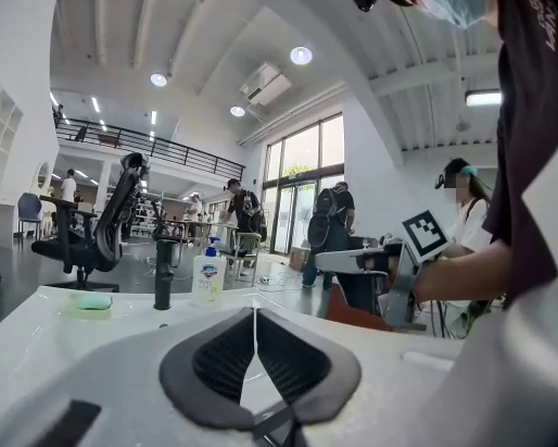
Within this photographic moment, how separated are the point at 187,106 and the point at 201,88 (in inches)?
34.91

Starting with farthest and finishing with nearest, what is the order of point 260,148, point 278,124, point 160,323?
point 260,148 > point 278,124 > point 160,323

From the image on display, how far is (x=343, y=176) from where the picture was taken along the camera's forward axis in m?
4.19

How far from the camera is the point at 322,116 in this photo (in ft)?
15.52

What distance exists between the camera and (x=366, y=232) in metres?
3.37

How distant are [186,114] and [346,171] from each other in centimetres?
617.2

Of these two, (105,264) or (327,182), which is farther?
(327,182)

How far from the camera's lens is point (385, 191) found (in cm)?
318.8

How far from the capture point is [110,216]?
0.71 meters

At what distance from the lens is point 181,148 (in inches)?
208.06

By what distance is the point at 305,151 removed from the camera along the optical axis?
5316 millimetres

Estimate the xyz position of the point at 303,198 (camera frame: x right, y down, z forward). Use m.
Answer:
(0.779, -0.790, 5.208)

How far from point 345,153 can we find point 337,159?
1.678ft

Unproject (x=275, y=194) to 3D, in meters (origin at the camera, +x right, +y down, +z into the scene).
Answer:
(-0.129, -1.085, 6.032)

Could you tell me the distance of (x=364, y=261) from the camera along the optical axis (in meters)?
0.22

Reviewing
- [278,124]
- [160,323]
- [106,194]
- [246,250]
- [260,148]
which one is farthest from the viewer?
[260,148]

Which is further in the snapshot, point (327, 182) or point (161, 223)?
point (327, 182)

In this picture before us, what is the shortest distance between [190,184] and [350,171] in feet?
18.17

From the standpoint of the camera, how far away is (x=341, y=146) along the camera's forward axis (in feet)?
14.30

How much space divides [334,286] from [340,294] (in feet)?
0.20

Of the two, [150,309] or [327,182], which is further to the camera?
[327,182]

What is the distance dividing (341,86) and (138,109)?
6.87m

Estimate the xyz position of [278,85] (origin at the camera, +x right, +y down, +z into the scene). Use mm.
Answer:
(112, -4255, 4268)
